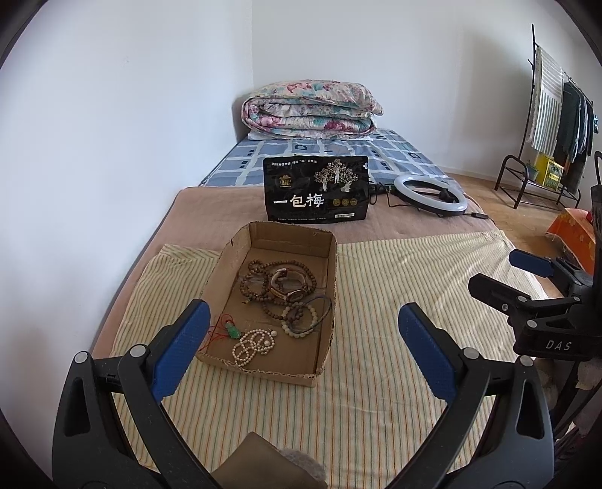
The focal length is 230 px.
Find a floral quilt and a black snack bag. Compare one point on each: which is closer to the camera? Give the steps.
Floral quilt: at (306, 109), depth ~ 107.6 cm
Black snack bag: at (306, 189), depth ~ 50.6 cm
Depths: 50.6 < 107.6
Closer: black snack bag
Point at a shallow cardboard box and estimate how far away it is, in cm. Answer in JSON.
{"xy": [295, 360], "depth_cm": 28.0}
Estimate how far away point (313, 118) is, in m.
1.110
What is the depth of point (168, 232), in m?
0.499
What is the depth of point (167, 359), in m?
0.061
